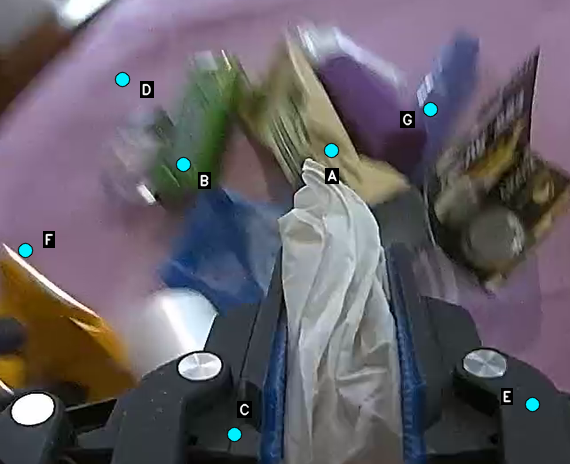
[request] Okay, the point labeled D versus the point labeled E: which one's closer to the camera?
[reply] the point labeled E
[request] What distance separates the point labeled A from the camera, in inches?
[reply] 8.1 inches
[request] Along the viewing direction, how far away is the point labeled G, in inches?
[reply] 9.2 inches
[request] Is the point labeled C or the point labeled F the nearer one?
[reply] the point labeled C
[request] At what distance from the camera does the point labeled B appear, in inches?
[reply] 10.7 inches
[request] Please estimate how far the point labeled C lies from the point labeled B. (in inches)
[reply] 8.4 inches
